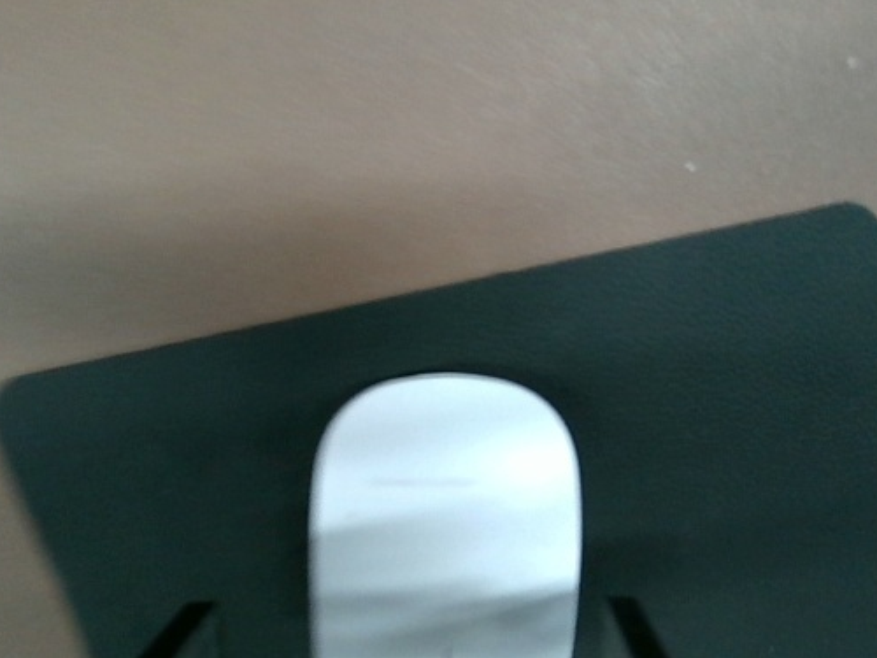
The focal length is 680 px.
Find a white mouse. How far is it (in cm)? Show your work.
Position in the image: (442, 562)
Edge pixels: (309, 572), (579, 572)
Size in pixels = 579 - 309 = 270 px
True size ~ 6.0 cm
Depth = focal length * true size / size in pixels = 680 * 6.0 / 270 = 15.1 cm
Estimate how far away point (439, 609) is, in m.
0.151
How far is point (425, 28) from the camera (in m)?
0.136
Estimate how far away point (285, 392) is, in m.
0.155
